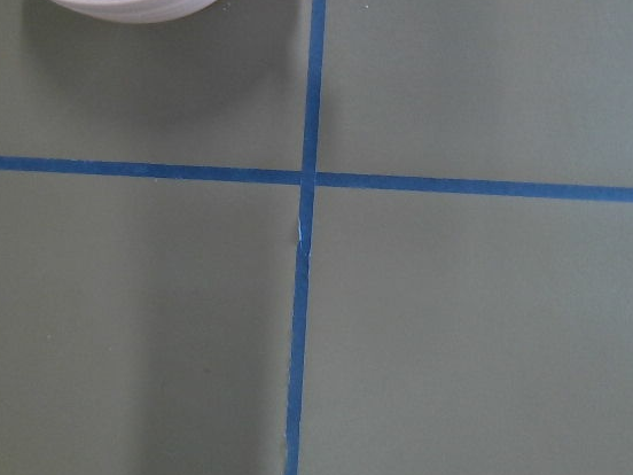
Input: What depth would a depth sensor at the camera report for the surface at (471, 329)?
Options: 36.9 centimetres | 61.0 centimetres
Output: 36.9 centimetres
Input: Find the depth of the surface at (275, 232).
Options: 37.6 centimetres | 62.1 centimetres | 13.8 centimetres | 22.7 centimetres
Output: 37.6 centimetres
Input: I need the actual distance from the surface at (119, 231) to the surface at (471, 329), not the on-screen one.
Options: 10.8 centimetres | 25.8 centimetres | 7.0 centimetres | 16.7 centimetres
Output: 25.8 centimetres
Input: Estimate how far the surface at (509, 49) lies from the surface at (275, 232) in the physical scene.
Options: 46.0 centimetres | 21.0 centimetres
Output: 21.0 centimetres
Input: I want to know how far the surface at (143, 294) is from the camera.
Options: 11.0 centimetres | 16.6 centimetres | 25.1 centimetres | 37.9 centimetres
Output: 37.9 centimetres
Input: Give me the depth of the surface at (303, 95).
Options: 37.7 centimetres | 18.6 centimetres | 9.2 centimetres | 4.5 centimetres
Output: 37.7 centimetres
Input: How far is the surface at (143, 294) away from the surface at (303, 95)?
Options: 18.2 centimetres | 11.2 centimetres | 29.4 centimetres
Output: 18.2 centimetres
